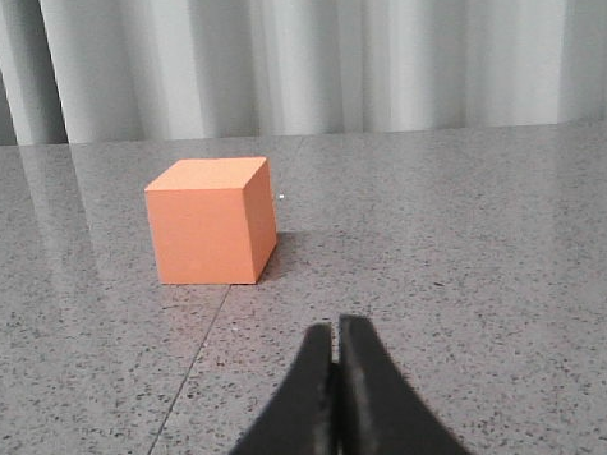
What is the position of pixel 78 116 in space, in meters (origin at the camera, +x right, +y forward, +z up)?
(-0.263, 0.746, 0.130)

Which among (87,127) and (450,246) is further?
(87,127)

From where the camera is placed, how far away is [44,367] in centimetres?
32.1

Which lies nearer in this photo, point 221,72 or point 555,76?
point 555,76

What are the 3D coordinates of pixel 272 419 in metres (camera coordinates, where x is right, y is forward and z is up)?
(-0.004, 0.082, -0.024)

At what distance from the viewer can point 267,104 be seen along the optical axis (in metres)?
0.729

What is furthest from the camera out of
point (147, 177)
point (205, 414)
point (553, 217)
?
point (147, 177)

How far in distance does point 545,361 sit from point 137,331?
0.207 meters

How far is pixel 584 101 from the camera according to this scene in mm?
670

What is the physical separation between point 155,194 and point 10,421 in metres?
0.141

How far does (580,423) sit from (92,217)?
1.298ft

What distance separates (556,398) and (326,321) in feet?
0.395

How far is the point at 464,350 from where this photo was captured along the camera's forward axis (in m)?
0.302

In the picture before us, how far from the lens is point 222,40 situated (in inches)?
27.66

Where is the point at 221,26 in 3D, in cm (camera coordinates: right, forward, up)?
(-9.1, 69.7, 22.4)

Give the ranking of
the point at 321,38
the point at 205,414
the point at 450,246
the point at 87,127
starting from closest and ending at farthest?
the point at 205,414 < the point at 450,246 < the point at 321,38 < the point at 87,127

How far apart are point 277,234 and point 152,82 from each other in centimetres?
36.3

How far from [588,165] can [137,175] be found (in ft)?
1.366

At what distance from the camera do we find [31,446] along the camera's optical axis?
0.269 meters

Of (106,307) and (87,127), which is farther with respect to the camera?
(87,127)

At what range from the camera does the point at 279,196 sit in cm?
53.0

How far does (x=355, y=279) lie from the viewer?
14.96 inches

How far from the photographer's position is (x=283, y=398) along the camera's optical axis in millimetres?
88
